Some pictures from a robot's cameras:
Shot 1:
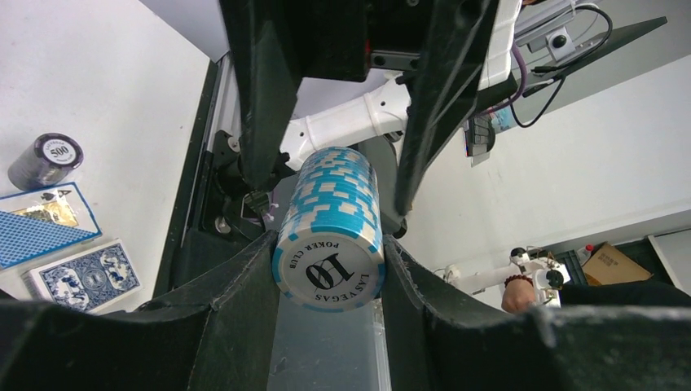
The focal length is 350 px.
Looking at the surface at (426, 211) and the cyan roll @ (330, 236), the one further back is the surface at (426, 211).
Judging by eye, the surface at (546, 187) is 228 cm from the camera.
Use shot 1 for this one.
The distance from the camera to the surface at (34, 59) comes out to 41 cm.
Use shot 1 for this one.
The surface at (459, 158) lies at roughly 268 cm from the camera.
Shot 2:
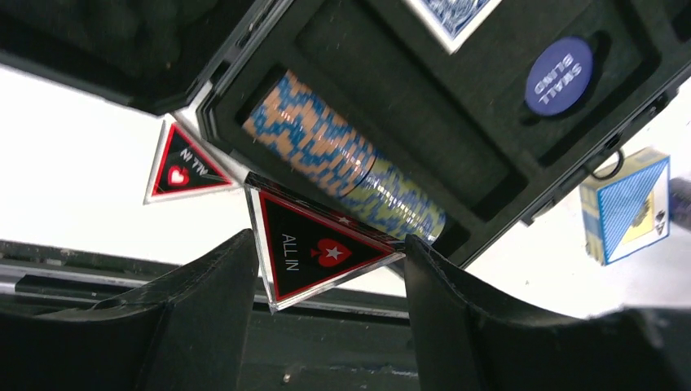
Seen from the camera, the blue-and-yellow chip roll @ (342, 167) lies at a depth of 19 cm.
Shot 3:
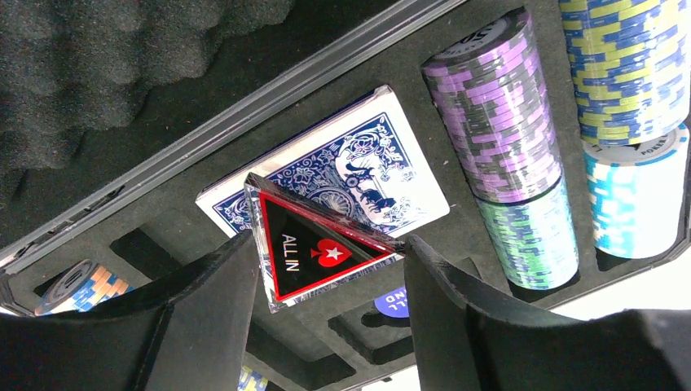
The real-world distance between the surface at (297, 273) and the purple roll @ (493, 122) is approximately 10 cm.
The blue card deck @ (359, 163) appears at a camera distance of 14 cm.
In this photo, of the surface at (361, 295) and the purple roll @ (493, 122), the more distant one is the surface at (361, 295).
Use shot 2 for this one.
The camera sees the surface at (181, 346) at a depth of 8 cm.
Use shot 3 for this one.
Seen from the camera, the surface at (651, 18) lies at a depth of 11 cm.
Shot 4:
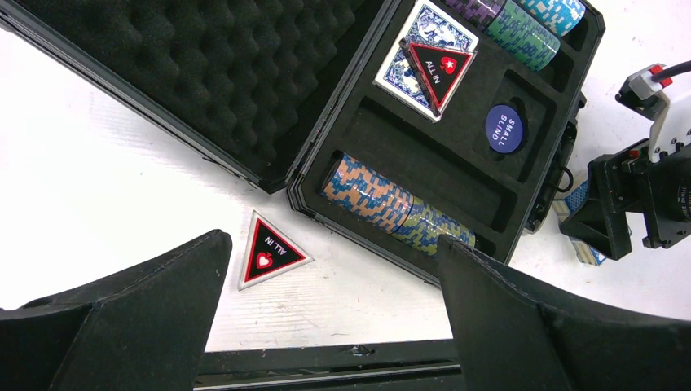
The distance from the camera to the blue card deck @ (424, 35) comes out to 30 cm.
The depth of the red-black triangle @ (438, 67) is 29 cm.
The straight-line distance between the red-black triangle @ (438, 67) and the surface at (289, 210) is 18 cm.
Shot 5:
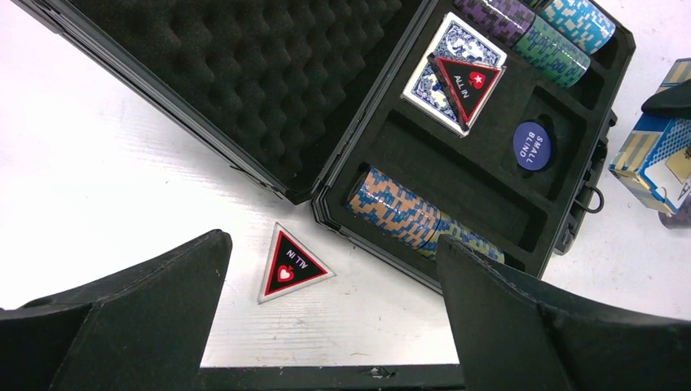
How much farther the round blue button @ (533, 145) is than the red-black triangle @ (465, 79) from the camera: 5 cm.
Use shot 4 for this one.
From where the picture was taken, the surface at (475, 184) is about 34 cm away.
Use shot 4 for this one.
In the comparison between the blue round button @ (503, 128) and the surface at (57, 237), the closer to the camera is the surface at (57, 237).
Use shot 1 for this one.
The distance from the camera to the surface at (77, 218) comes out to 37 cm.
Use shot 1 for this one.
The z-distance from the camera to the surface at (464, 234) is 246 cm.
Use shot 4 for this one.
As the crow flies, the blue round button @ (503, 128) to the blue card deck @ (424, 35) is 12 cm.
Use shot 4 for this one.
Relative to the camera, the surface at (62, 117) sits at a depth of 28 cm.
